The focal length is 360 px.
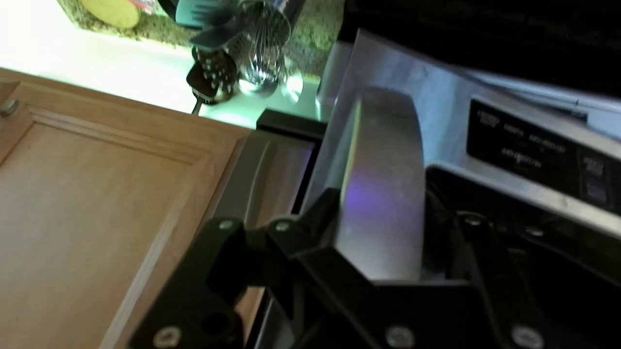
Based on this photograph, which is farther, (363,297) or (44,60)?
(44,60)

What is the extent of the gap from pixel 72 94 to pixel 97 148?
98 millimetres

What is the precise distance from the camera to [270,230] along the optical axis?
119 millimetres

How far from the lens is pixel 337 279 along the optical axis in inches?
3.50

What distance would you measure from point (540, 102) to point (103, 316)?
844 mm

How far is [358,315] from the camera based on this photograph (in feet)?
0.244

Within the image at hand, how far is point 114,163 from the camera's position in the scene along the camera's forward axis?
18.51 inches

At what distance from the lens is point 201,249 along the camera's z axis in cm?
10.8

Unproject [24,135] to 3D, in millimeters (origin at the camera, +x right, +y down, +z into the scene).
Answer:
(-392, -54, 486)

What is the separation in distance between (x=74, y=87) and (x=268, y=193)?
0.375m

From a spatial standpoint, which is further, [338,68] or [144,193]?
[338,68]

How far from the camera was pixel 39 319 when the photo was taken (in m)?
0.378

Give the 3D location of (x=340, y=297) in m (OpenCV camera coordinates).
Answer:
(0.006, 0.028, 0.082)

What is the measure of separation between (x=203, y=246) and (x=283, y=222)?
2.9 cm

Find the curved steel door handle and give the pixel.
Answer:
[383, 165]

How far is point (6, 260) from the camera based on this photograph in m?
0.407

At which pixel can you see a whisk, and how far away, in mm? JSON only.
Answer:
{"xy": [262, 53], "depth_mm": 769}

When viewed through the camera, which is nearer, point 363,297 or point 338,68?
point 363,297

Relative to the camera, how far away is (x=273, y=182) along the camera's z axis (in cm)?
35.8
